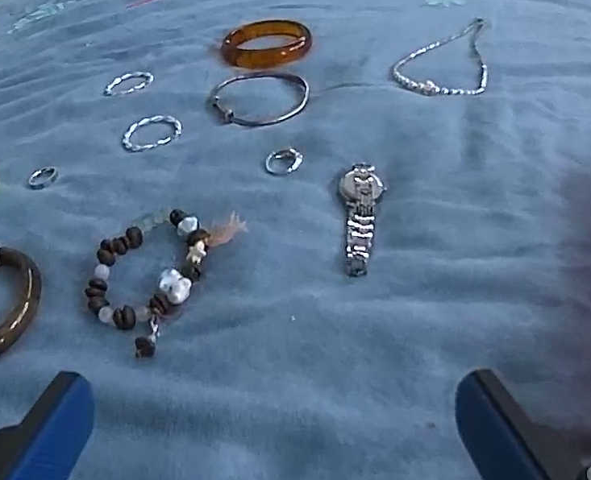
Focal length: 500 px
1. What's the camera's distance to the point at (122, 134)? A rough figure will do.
Roughly 32 centimeters.
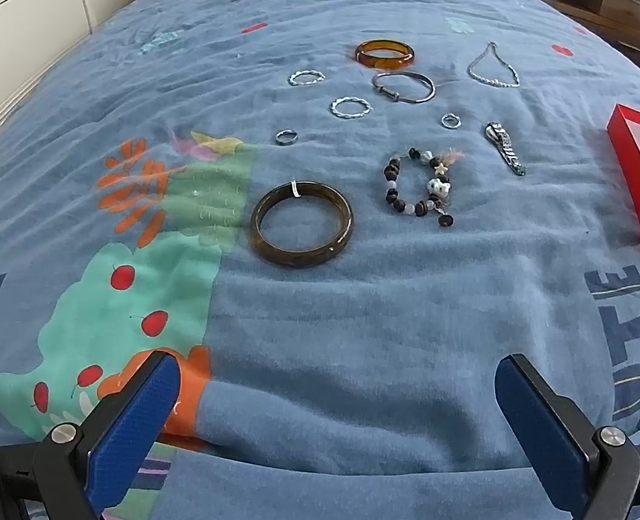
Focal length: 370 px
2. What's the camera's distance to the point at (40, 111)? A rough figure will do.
Roughly 44 centimeters.
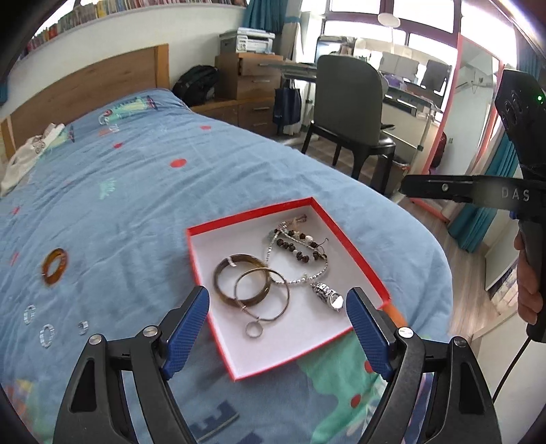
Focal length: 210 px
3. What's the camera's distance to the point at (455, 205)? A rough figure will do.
Roughly 113 centimeters.
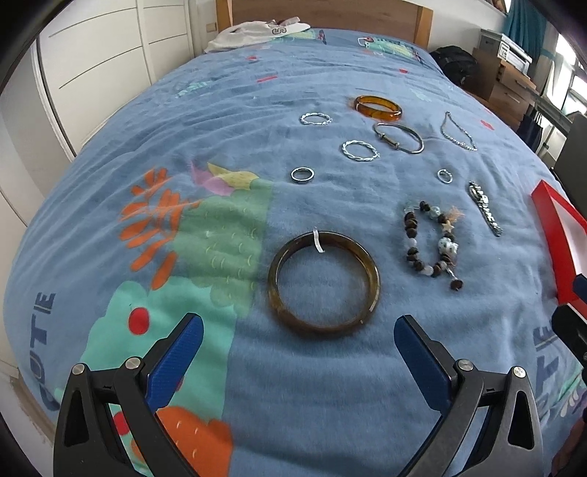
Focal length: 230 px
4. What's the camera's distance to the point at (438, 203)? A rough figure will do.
Roughly 18 centimeters.
